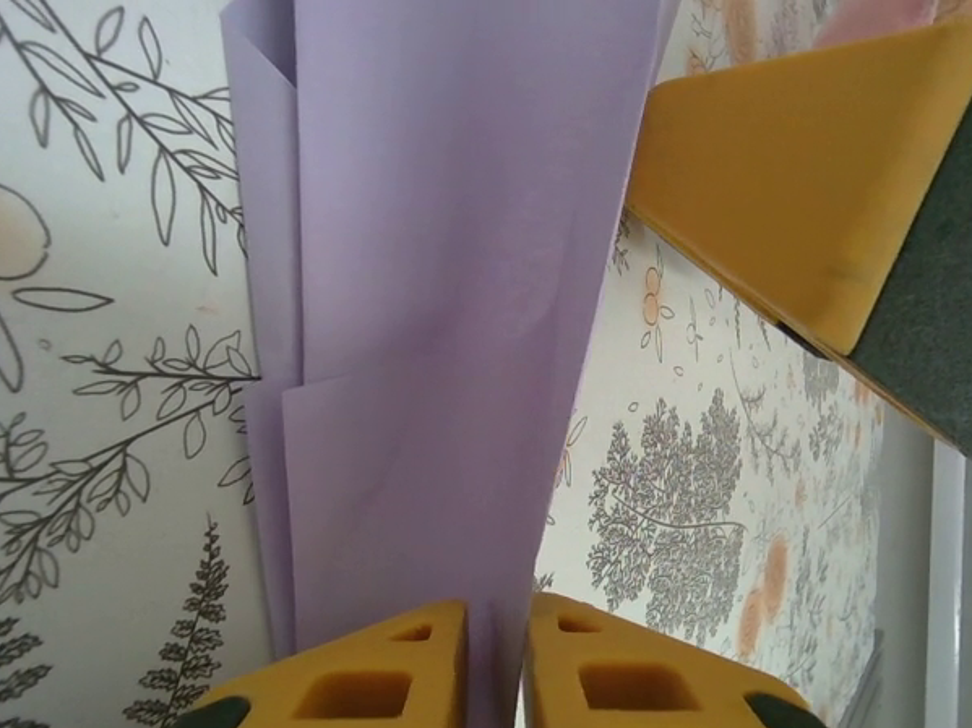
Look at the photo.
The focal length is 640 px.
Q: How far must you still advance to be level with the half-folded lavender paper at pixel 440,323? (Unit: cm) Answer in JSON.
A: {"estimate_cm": 1.9}
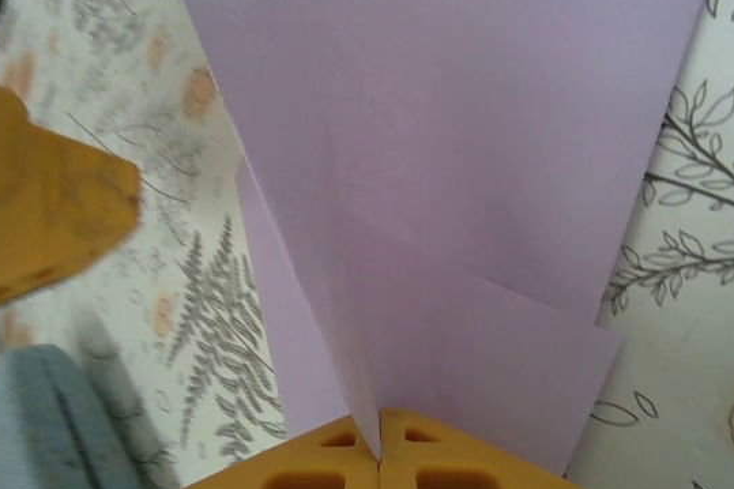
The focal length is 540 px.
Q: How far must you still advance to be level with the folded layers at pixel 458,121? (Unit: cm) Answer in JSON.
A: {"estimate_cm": 4.1}
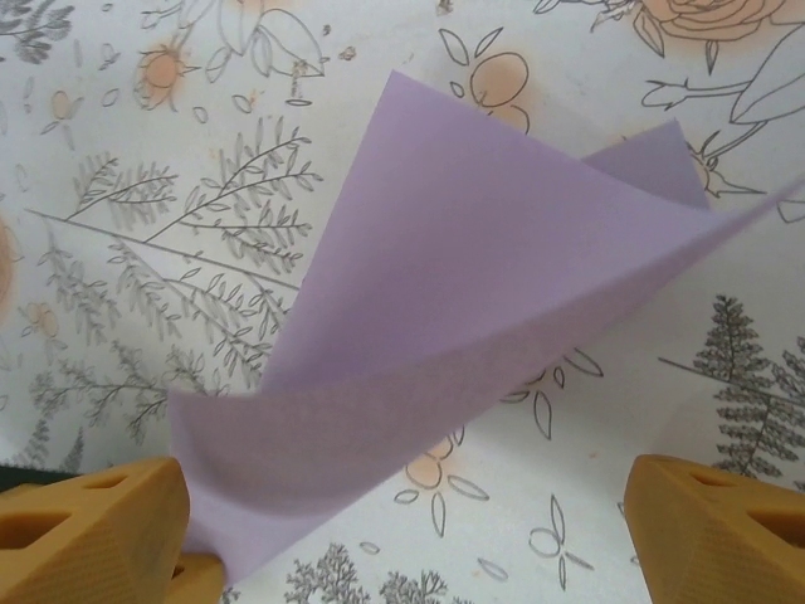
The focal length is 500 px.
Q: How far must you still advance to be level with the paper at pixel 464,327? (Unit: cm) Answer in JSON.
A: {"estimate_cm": 2.9}
